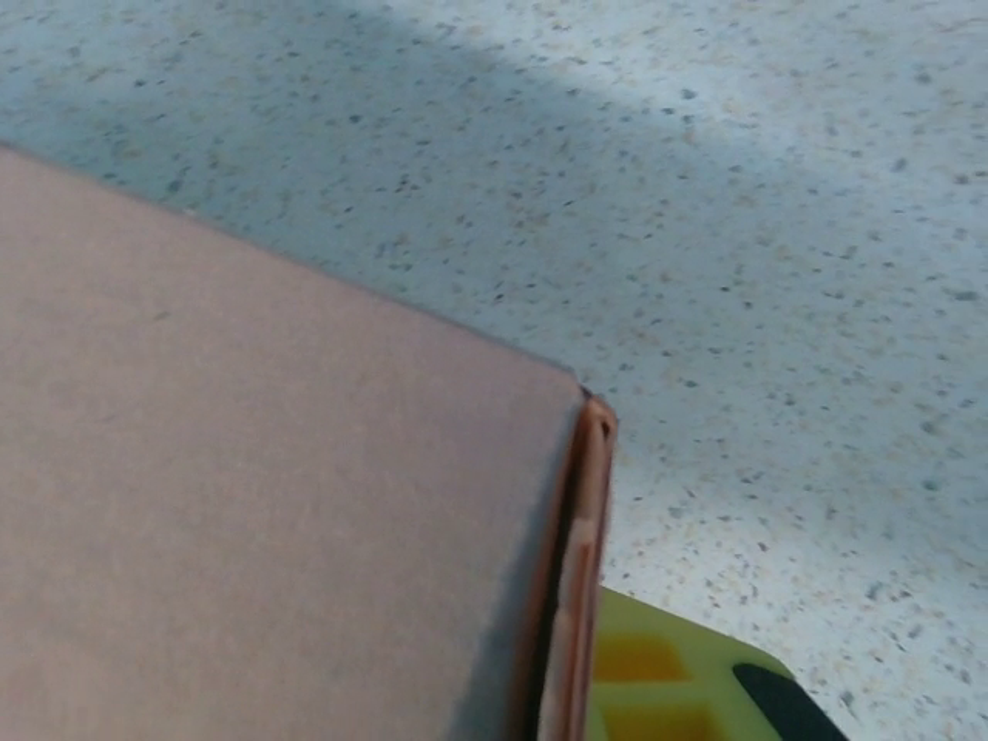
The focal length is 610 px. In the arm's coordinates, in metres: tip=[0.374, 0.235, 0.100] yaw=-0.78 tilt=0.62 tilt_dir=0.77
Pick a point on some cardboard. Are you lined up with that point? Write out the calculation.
Cardboard: at (303, 510)
Spot straight below the gripper: (501, 540)
Gap right in the picture ≈ -0.024 m
Gap up in the picture ≈ 0.016 m
Picture right, in the arm's axes = (cos(yaw), sin(yaw)) = (cos(-0.78), sin(-0.78)) = (0.711, -0.703)
Picture up, in the arm's axes = (-sin(yaw), cos(yaw)) = (0.703, 0.711)
Move = gap right · picture right + gap up · picture up = -0.024 · (0.711, -0.703) + 0.016 · (0.703, 0.711) = (-0.006, 0.028) m
Target = tip + move = (0.374, 0.235) + (-0.006, 0.028) = (0.368, 0.263) m
Length of the move = √((-0.006)² + 0.028²) = 0.029 m
Lined up (within 0.02 m)? 0.029 ≥ 0.02, so no
